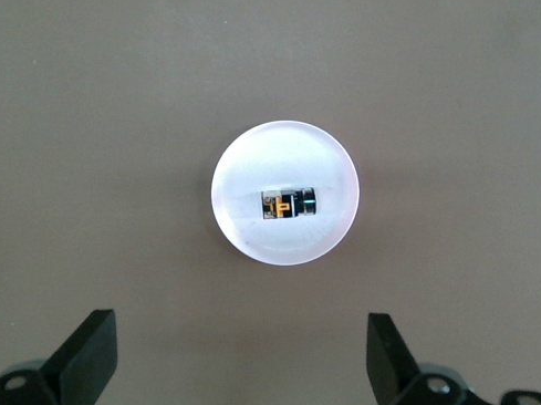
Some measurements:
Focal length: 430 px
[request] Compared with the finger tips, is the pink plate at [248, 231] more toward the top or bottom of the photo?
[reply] top
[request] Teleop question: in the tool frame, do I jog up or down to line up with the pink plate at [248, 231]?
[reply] down
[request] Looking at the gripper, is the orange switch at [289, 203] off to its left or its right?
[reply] right
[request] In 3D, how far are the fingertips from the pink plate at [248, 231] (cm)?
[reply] 40 cm
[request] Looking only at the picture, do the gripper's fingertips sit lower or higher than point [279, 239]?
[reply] lower
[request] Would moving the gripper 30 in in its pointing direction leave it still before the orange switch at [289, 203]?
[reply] no
